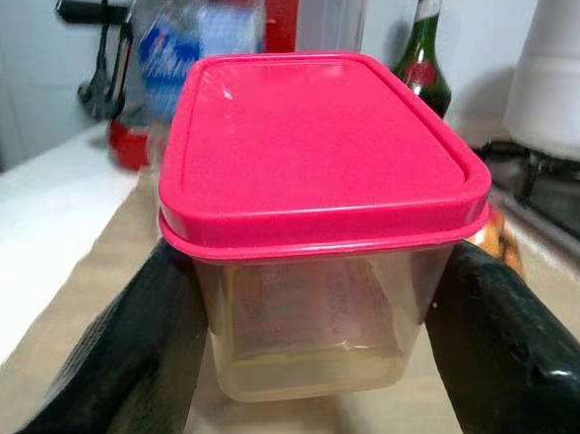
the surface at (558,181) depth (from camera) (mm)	442
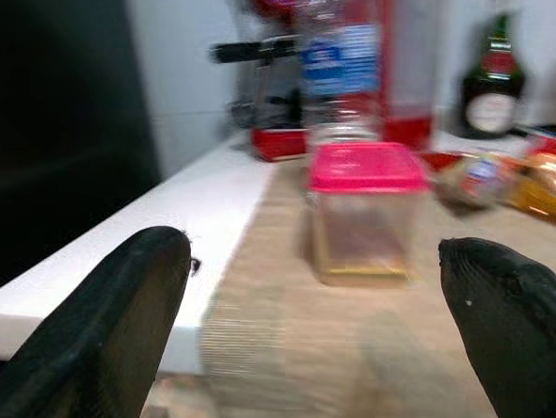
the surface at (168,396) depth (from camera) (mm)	237
